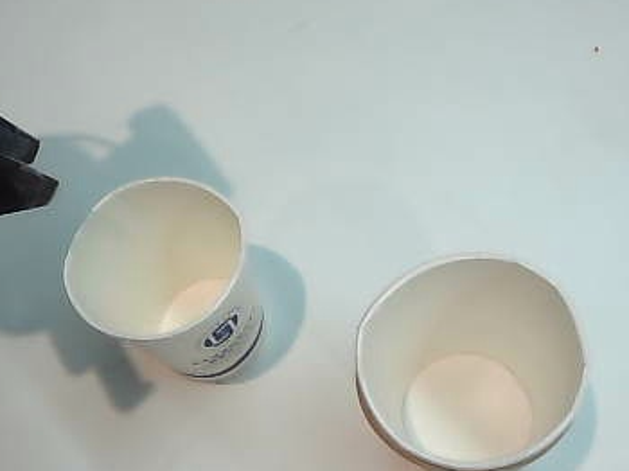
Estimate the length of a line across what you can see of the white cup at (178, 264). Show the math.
Physical size ≈ 6.9 cm
Edges: (136, 346), (216, 193)
Apparent size = √((216 - 136)² + (346 - 193)²) = 173 px
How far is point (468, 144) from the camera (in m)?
0.41
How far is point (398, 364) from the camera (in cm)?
32.6
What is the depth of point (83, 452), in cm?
38.8
